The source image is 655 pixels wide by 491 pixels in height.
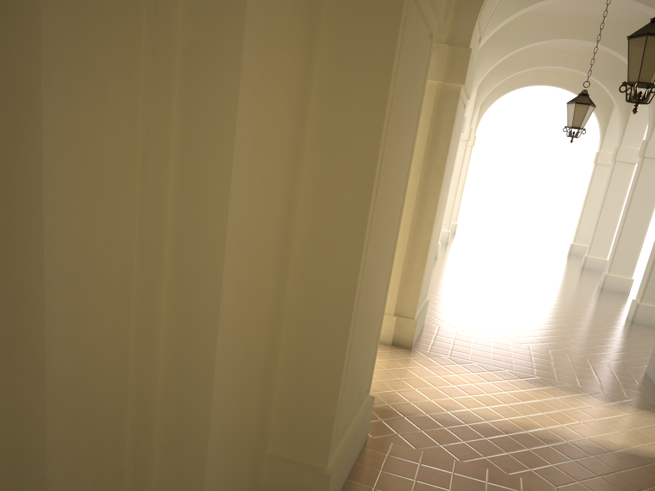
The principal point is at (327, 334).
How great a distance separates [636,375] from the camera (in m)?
8.50

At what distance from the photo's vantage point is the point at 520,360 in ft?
27.5

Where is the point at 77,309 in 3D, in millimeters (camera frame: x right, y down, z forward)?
(-1004, -101, 2251)

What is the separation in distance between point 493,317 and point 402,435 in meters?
5.84

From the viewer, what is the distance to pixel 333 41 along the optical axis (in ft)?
10.5

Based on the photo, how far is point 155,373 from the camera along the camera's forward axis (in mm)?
2877

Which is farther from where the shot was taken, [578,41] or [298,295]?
[578,41]

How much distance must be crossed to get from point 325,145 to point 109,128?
149 cm

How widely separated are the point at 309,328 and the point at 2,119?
217cm

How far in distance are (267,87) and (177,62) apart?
0.43 m

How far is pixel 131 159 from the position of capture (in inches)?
93.1

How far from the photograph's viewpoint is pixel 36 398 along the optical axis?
2.20 metres

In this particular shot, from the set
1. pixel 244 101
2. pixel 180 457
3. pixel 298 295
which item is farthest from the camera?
pixel 298 295

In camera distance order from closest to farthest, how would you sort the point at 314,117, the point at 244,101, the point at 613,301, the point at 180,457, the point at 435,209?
the point at 244,101
the point at 180,457
the point at 314,117
the point at 435,209
the point at 613,301

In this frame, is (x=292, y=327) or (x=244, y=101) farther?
(x=292, y=327)

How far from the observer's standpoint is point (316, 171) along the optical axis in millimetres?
3424

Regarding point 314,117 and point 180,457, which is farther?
point 314,117

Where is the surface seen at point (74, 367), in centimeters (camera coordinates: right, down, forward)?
(-104, 13, 231)

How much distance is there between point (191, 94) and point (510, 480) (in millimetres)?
4125

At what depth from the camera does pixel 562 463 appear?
5.47 m

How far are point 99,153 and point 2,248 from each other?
509 mm

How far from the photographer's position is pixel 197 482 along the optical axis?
10.0ft

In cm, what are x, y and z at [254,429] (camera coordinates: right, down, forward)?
(-47, 62, 366)
